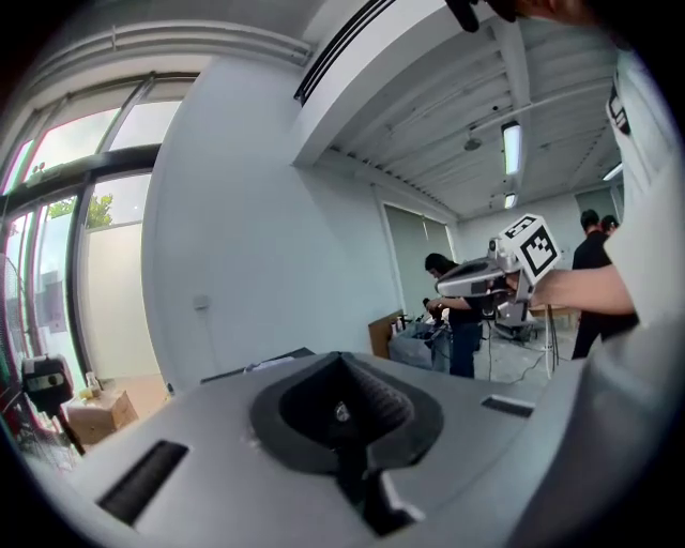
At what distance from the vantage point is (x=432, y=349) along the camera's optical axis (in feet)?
4.144

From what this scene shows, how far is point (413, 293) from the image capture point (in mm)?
2370

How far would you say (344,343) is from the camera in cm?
136.2

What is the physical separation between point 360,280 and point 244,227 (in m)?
1.099

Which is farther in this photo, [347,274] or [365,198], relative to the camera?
[365,198]

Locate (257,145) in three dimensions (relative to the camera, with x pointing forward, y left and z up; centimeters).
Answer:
(108.2, 73.9, 112.2)

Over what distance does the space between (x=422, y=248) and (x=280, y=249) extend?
2568 mm

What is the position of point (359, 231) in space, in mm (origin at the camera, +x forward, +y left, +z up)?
(1664, -173, 447)

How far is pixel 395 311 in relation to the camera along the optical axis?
6.080 feet

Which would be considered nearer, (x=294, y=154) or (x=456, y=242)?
(x=294, y=154)

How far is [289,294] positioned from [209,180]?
1.024m

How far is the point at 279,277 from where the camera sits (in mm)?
1109

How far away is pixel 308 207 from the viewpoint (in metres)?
1.327

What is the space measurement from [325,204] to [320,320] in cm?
104.2

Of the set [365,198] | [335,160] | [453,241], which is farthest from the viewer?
[453,241]

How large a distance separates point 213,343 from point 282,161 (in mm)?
1512

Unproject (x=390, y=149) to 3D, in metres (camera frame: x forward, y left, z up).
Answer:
(1.578, -0.557, 1.468)

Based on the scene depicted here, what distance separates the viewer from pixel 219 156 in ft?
2.924

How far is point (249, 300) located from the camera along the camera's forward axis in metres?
0.964

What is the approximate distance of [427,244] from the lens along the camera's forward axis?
9.857 ft

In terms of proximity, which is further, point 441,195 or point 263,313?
point 441,195

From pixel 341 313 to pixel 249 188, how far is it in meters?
1.252

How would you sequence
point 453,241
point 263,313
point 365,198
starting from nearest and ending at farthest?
1. point 263,313
2. point 365,198
3. point 453,241
